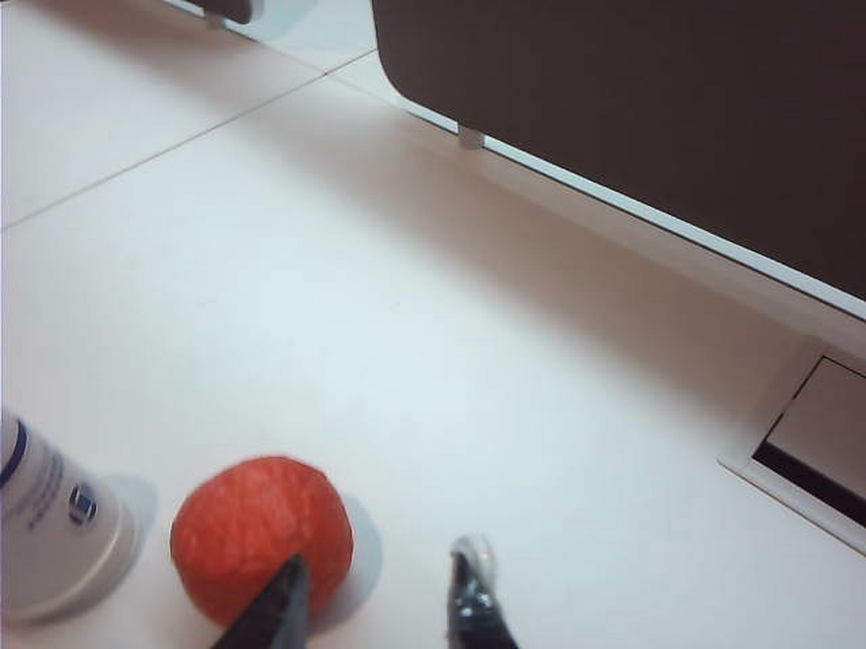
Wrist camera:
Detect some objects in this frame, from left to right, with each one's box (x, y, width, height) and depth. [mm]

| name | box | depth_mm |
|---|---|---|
| white bottle | [0, 411, 135, 211] | 264 |
| red ball | [170, 457, 183, 169] | 239 |
| dark desk divider panel | [372, 0, 494, 299] | 352 |

